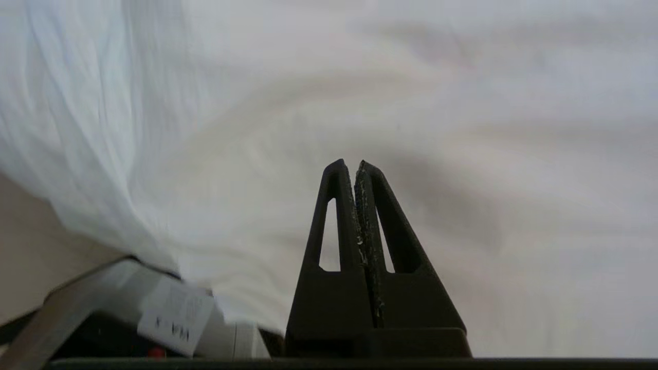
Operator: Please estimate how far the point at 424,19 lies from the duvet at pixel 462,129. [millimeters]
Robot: Looks like 55 millimeters.
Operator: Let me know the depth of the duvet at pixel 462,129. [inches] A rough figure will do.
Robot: 6 inches or so.
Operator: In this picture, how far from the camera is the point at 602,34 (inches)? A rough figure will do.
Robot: The depth is 6 inches.
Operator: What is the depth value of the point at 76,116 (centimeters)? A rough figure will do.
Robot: Looks like 26 centimeters.
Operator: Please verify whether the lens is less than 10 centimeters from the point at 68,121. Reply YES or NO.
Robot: NO.
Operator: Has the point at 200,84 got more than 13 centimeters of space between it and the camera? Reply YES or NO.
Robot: YES.
